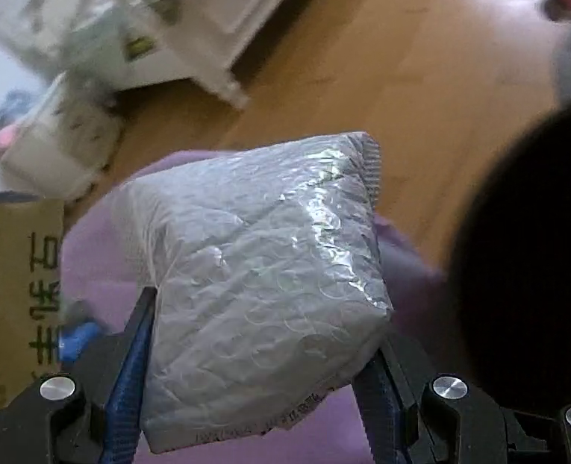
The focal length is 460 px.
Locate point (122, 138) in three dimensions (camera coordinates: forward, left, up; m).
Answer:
(2.874, 1.073, 0.612)

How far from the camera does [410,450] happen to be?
0.244ft

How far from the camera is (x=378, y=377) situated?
0.305 ft

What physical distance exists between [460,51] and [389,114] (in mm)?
284

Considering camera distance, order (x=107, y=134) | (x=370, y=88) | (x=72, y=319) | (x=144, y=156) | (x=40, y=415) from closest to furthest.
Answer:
(x=40, y=415)
(x=72, y=319)
(x=370, y=88)
(x=144, y=156)
(x=107, y=134)

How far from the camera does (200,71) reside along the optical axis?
67.63 inches

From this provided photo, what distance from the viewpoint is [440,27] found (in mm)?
1276

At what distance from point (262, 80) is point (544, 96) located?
1.243 meters

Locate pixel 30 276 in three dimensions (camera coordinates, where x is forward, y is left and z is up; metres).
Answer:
(0.163, 0.100, -0.019)

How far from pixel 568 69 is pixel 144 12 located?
142.7 cm

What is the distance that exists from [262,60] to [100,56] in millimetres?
1196

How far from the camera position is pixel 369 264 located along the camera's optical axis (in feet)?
0.331

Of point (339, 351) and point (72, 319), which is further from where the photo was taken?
point (72, 319)

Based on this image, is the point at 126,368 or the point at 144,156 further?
the point at 144,156

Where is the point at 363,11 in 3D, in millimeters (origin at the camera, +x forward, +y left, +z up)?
(1635, -316, 848)

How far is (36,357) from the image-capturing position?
0.536ft

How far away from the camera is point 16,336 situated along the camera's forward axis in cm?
16.3

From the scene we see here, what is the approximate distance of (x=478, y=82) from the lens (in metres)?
1.072

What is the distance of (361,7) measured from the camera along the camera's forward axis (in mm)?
1656

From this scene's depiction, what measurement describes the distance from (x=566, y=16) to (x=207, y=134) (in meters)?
1.657

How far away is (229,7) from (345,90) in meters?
0.668

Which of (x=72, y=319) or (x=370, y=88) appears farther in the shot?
(x=370, y=88)

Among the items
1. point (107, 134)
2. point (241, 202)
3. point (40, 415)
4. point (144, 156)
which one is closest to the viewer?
point (40, 415)
